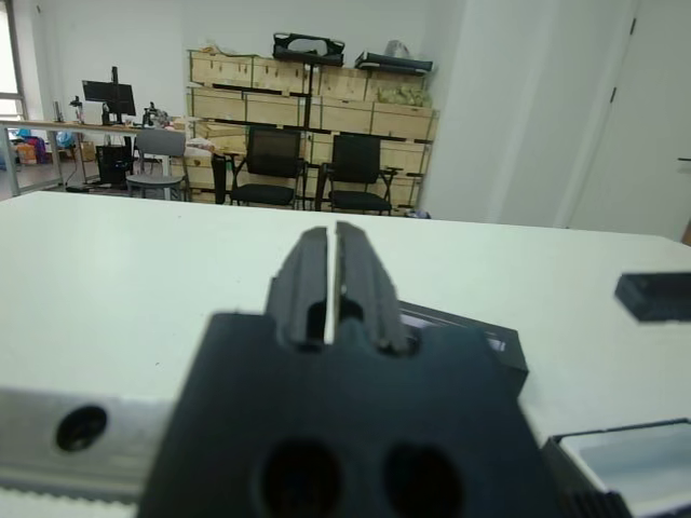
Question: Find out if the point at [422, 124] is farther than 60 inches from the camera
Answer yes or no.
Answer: yes

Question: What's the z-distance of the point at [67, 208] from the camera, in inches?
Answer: 20

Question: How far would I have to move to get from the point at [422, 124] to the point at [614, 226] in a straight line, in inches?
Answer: 64

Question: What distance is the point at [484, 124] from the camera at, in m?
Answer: 2.57

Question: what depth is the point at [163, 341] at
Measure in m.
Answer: 0.24

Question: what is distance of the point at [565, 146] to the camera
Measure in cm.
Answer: 248

